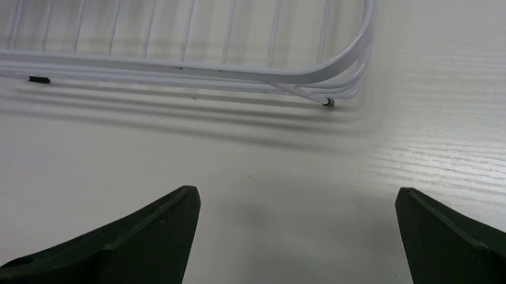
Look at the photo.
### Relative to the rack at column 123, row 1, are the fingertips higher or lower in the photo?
Lower

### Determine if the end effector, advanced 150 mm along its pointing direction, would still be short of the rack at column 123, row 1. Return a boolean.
True

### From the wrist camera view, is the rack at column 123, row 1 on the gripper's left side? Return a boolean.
True

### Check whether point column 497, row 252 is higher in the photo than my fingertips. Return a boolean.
False

